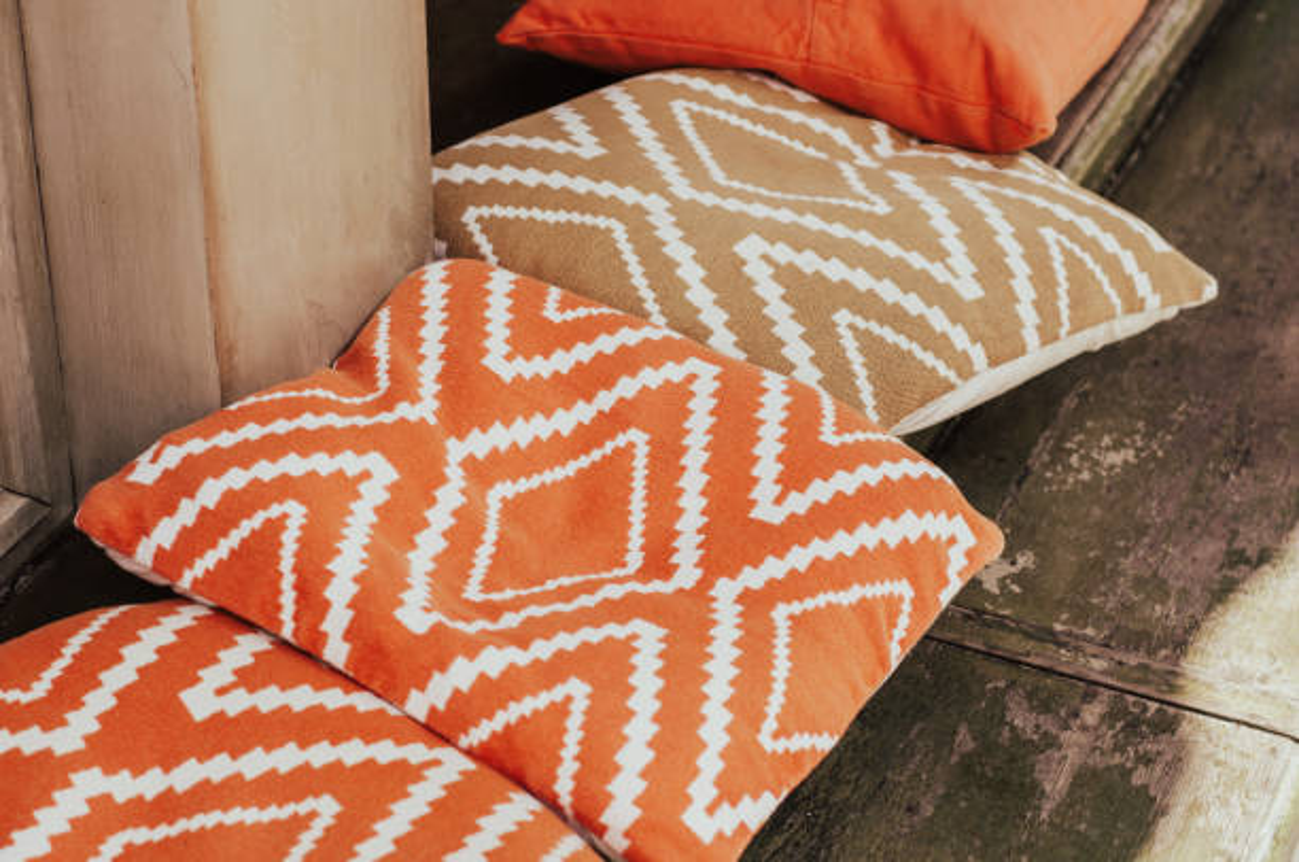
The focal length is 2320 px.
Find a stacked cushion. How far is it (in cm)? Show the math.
Pixel: (811, 236)
Edges: (436, 166), (1213, 294)
Size in pixels = √((1213 - 436)² + (294 - 166)²) = 787 px
Physical size ≈ 55.0 cm
Depth = focal length × physical size / size in pixels = 2320 × 55.0 / 787 = 162.1 cm
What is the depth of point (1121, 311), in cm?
168.7
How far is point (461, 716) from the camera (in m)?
1.293
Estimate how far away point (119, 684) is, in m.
1.305
